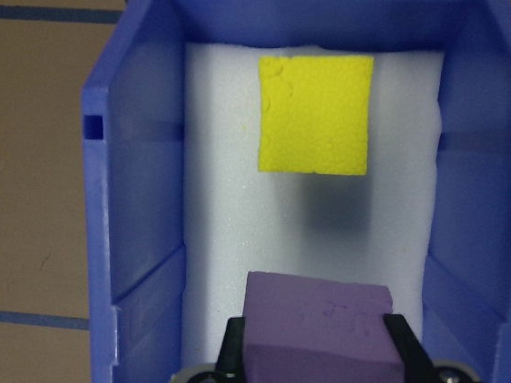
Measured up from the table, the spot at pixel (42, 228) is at 0 mm.
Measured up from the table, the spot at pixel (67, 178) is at 0 mm.
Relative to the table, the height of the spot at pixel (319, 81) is 94 mm.
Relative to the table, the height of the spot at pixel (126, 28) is 104 mm.
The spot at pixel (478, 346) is 112 mm above the table.
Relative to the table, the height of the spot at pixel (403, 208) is 32 mm.
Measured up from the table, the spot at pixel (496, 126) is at 103 mm.
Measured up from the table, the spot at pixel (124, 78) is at 120 mm.
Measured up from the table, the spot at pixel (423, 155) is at 32 mm.
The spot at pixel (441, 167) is 39 mm above the table.
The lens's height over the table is 314 mm.
